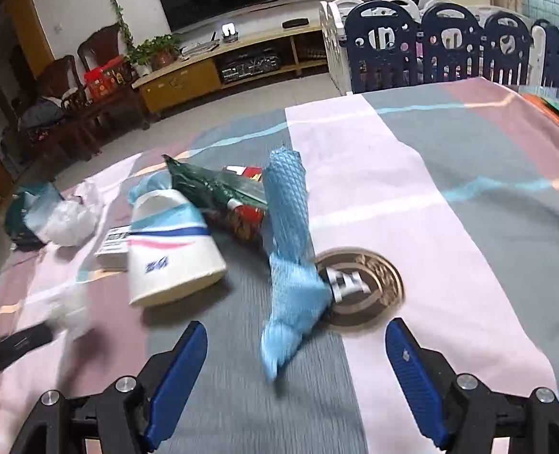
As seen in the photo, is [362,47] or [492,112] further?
[362,47]

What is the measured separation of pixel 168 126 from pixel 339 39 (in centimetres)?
137.6

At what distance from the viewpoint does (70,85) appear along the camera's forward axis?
6.813 feet

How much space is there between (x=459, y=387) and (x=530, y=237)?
0.208 meters

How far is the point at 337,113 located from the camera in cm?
41.0

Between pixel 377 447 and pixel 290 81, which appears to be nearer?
pixel 377 447

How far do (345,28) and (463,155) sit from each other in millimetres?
1155

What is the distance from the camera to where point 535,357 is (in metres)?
0.123

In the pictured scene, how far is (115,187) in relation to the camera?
425 mm

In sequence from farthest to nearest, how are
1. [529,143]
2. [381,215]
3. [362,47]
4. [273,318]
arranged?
[362,47] → [529,143] → [381,215] → [273,318]

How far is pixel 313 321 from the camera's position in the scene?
0.181m

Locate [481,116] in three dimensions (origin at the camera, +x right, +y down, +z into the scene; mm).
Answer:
(292, -170, 337)

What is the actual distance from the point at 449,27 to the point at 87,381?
1.687m

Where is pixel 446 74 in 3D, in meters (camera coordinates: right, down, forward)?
(0.834, -0.805, 1.189)

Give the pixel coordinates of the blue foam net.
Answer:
(289,248)

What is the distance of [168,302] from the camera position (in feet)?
0.773

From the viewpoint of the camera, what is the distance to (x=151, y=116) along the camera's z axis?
2.146 meters

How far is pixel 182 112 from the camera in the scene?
2119mm
